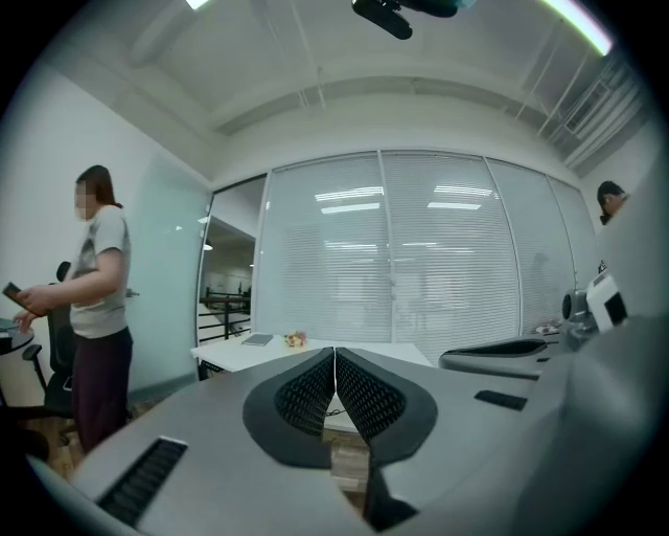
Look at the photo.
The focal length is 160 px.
Input: Kindly provide the distance between pixel (352,270) and the table seen at (266,354). Reply in plain English.
Output: The distance of pixel (352,270) from the table seen at (266,354) is about 0.79 m.
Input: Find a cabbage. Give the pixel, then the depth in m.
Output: I'd need a view that shows the cabbage, and this one doesn't.
